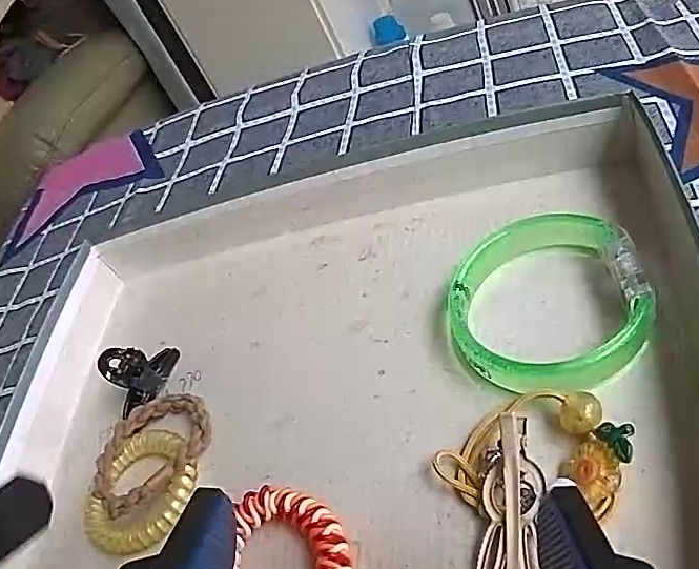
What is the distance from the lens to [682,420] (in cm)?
17.7

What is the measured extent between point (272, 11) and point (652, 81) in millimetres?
837

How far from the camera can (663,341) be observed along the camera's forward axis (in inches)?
7.80

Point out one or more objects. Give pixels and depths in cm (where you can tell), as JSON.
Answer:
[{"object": "shallow white tray", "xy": [664, 186], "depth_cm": 21.4}, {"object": "orange coil tie", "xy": [288, 555]}, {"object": "green bangle", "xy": [549, 296]}]

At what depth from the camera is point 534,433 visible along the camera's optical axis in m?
0.193

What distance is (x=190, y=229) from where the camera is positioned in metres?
0.326

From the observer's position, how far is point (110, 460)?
24.8 centimetres

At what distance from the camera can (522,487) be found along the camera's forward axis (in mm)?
177

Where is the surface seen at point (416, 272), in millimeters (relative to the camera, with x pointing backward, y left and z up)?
(-265, -27, 5)

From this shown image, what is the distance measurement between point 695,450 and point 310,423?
13.5 centimetres

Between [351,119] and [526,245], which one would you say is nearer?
[526,245]

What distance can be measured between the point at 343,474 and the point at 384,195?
0.442 feet

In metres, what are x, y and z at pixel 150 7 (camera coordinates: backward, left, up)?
(-1.037, 0.353, 0.493)

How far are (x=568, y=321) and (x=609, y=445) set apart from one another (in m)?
0.059

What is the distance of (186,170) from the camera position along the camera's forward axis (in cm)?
42.2

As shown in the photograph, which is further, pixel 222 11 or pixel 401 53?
pixel 222 11

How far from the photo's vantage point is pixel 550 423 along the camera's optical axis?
0.632 feet

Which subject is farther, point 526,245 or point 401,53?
point 401,53
